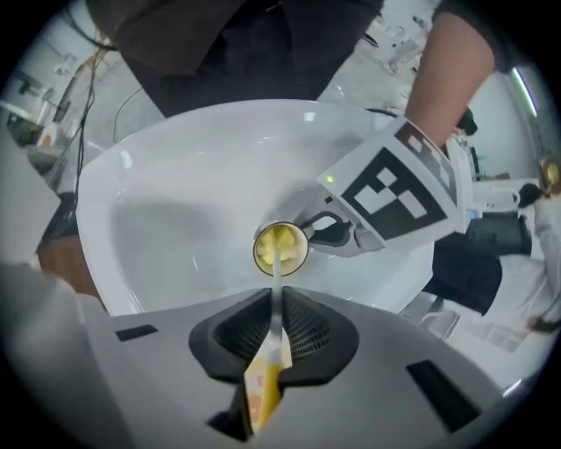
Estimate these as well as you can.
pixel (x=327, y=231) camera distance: 214 mm
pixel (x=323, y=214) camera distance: 181 mm
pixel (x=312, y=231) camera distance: 219 mm
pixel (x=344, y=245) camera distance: 177 mm
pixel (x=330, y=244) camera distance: 198 mm
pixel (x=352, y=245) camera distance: 167 mm
